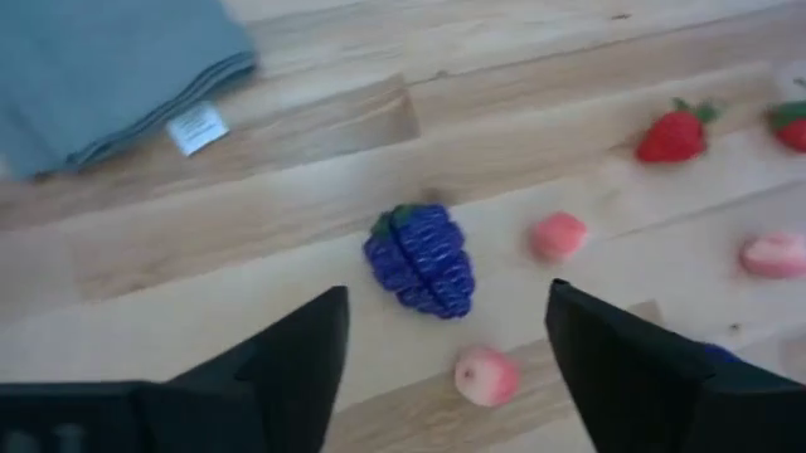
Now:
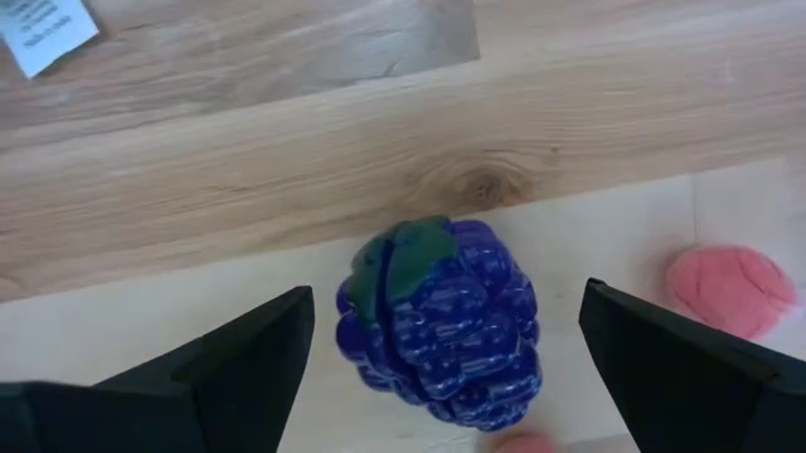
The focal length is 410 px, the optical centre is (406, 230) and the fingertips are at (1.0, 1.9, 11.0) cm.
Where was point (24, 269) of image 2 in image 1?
[160, 266]
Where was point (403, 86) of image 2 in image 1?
[384, 151]
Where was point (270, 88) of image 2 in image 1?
[314, 156]
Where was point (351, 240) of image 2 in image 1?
[361, 233]
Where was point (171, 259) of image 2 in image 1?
[254, 253]
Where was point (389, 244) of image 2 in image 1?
[391, 215]
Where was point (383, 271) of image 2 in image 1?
[391, 225]
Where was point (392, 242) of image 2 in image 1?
[392, 214]
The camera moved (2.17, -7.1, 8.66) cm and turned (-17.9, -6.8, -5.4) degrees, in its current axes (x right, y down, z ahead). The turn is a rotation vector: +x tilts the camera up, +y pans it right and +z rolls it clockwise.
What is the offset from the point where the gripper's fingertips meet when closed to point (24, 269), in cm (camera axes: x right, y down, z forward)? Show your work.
Same point in image 1: (160, 266)
Lens distortion: small
Corrected for the turn = (160, 266) rotated by (17.9, 6.8, 5.4) degrees = (220, 117)
Disparity in x = 220 - 24 = 196 px
Pixels from centre = 220 - 406 = -186 px
Depth = (focal length * move right - pixels from centre * move ahead) / disparity = (410 * 2.17 - (-186) * 8.66) / 196 = (889.7 - (-1610.76)) / 196 = 2500.46 / 196 = 12.8 cm
Right of the camera ~ -12.1 cm
Down from the camera ~ 1.2 cm
From the fingertips = (right, down, depth) - fingertips = (-12.1, 1.2, 12.8) - (1.0, 1.9, 11.0) = (-13.1, -0.7, 1.8) cm
Would the fingertips close on that exact spot? no
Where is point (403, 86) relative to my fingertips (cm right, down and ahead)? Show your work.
Same point in image 1: (384, 151)
Lens distortion: small
Corrected for the turn = (384, 151) rotated by (17.9, 6.8, 5.4) degrees = (448, 5)
Disparity in y = 5 - 86 = -81 px
Pixels from centre = 5 - 230 = -225 px
Depth = (focal length * move down - pixels from centre * move ahead) / disparity = (410 * (-7.1) - (-225) * 8.66) / (-81) = (-2911 - (-1948.5)) / (-81) = -962.5 / (-81) = 11.9 cm
Right of the camera = (x - centre x) * depth / focal length = (403 - 406) * 11.9 / 410 = -0.1 cm
Down from the camera = (y - centre y) * depth / focal length = (86 - 230) * 11.9 / 410 = -4.2 cm
From the fingertips = (right, down, depth) - fingertips = (-0.1, -4.2, 11.9) - (1.0, 1.9, 11.0) = (-1.1, -6.1, 0.9) cm
Would the fingertips close on that exact spot? no
